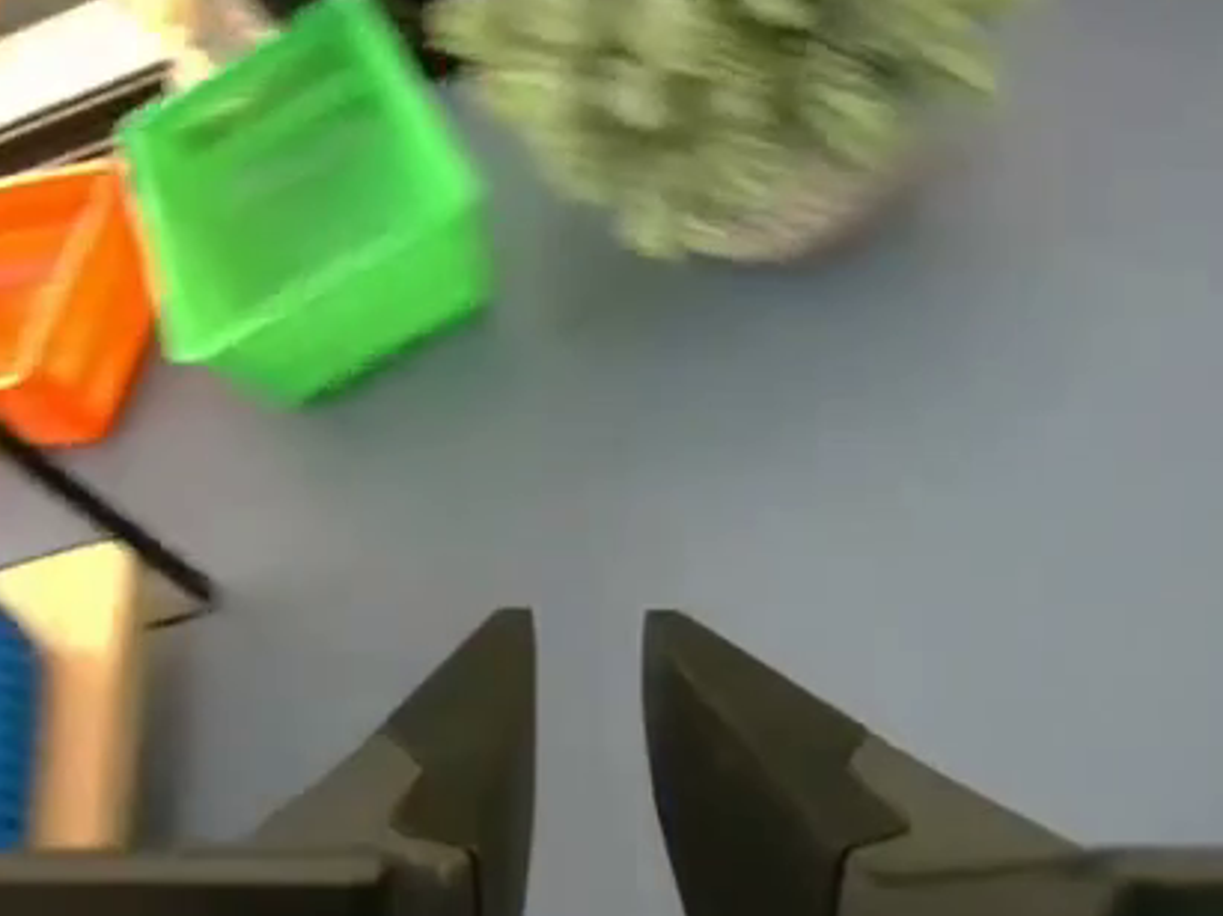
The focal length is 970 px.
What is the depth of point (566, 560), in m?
0.292
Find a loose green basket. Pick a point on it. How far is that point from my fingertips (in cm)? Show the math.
Where the fingertips would meet: pixel (591, 650), depth ≈ 11.0 cm
Loose green basket: pixel (310, 209), depth ≈ 41.1 cm
Ahead = object depth - fingertip depth = 41.1 - 11.0 = 30.1 cm
Right of the fingertips ≈ -9.2 cm
Down from the fingertips ≈ -13.5 cm
Straight-line distance = sqrt(ahead^2 + right^2 + down^2) = sqrt(30.1^2 + (-9.2)^2 + (-13.5)^2) = 34.2 cm
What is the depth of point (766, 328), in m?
0.308
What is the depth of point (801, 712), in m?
0.078
